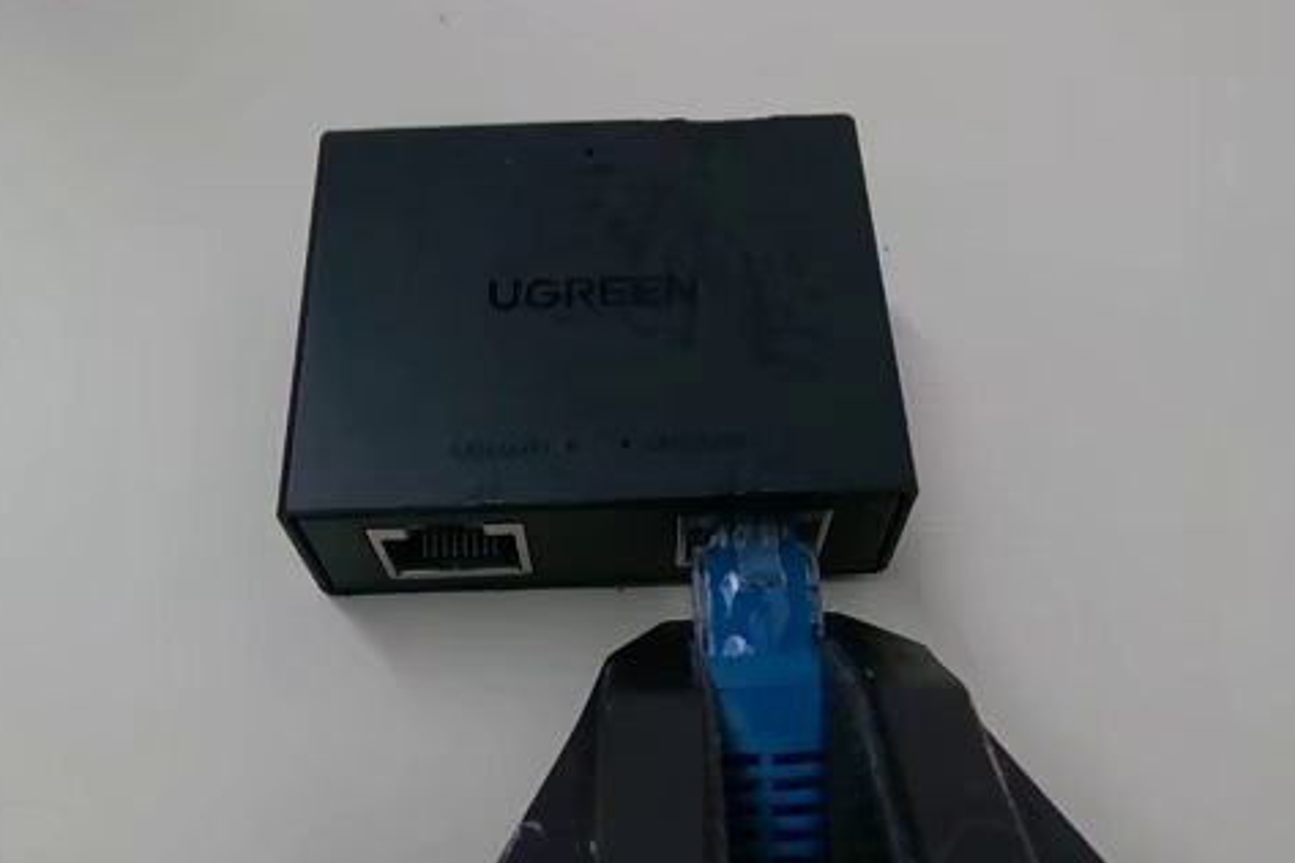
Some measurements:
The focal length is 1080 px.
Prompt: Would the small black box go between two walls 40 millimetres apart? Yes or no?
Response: No

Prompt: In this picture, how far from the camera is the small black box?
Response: 103 millimetres

